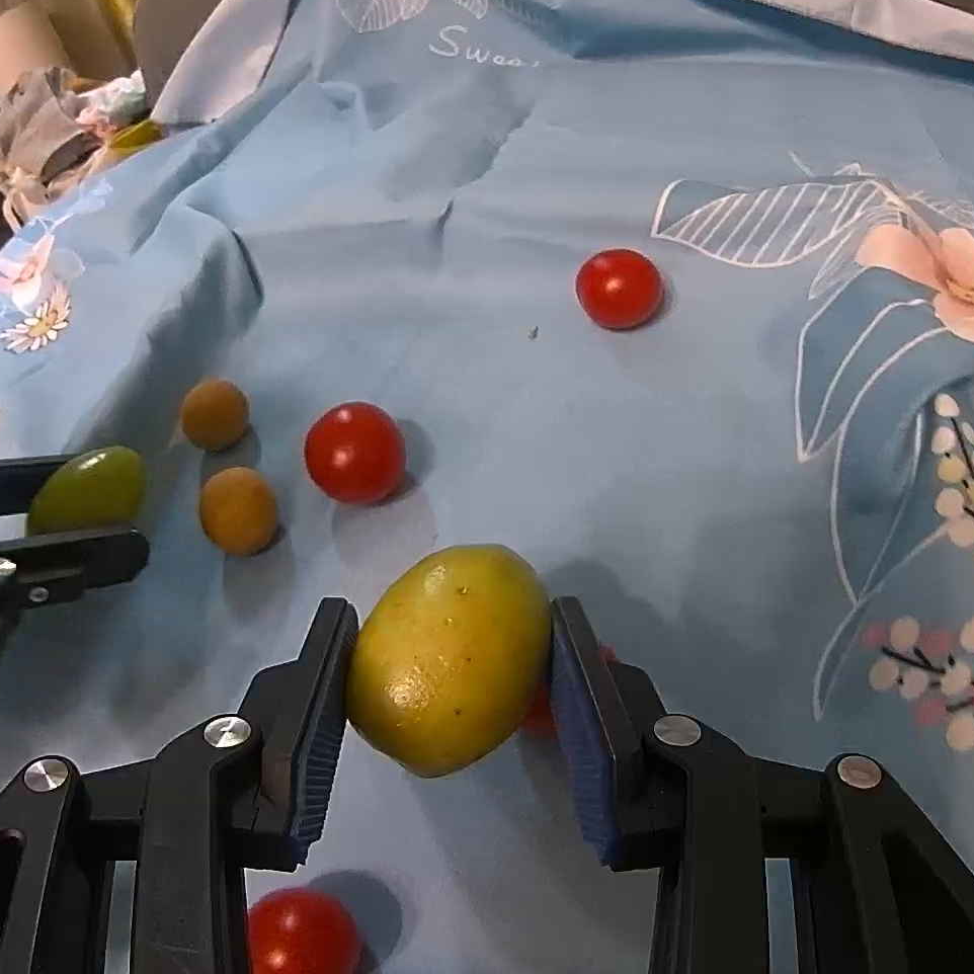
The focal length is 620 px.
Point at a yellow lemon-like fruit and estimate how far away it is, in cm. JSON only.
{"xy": [450, 661], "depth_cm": 9.7}
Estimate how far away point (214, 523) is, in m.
0.184
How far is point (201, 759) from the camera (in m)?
0.070
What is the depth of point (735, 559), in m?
0.152
